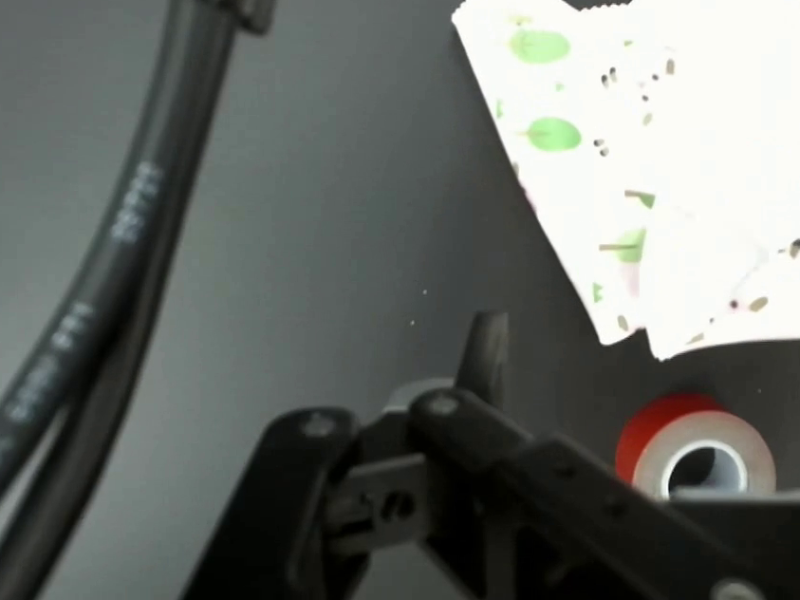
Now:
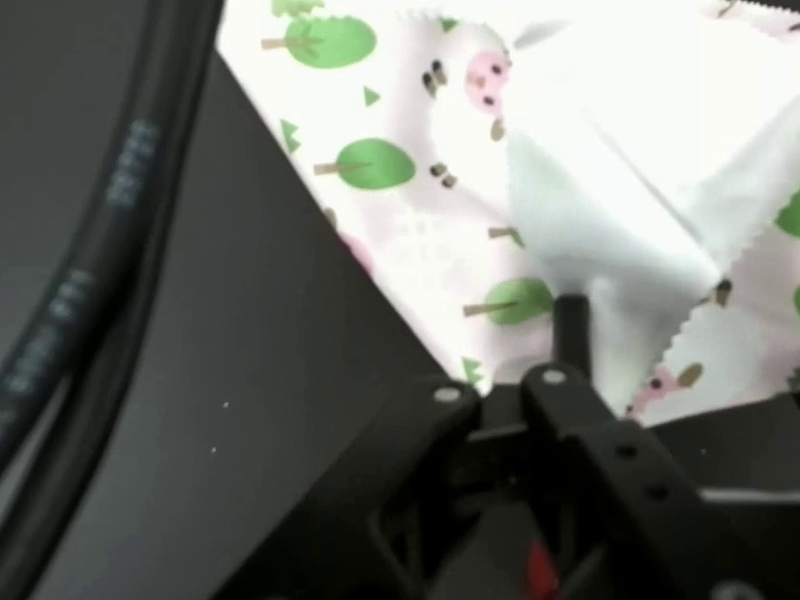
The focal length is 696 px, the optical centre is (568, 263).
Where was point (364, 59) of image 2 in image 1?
[559, 60]
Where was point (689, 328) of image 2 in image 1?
[765, 269]
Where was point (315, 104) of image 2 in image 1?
[520, 87]
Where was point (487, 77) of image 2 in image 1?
[647, 82]
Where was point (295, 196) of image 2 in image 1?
[495, 150]
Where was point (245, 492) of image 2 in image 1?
[427, 358]
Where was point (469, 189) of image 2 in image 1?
[616, 159]
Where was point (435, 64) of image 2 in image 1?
[611, 69]
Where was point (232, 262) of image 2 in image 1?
[444, 193]
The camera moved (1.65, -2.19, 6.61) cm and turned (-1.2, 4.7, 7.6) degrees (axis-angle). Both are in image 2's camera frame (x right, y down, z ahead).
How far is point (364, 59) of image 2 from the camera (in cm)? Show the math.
In image 1: (559, 60)
Lens distortion: small
With the camera's turn undone = (559, 60) rotated by (1.2, -4.7, -7.6) degrees = (473, 50)
Parallax in x = 473 - 364 = 109 px
Pixels from centre = 473 - 568 = -95 px
Depth = (focal length * move right - pixels from centre * move ahead) / parallax = (696 * 1.65 - (-95) * 6.61) / 109 = (1148.4 - (-627.95)) / 109 = 1776.35 / 109 = 16.3 cm
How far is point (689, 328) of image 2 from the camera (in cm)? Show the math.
In image 1: (765, 269)
Lens distortion: small
With the camera's turn undone = (765, 269) rotated by (1.2, -4.7, -7.6) degrees = (703, 233)
Parallax in y = 233 - 328 = -95 px
Pixels from centre = 233 - 263 = -30 px
Depth = (focal length * move down - pixels from centre * move ahead) / parallax = (696 * (-2.19) - (-30) * 6.61) / (-95) = (-1524.24 - (-198.3)) / (-95) = -1325.94 / (-95) = 14.0 cm
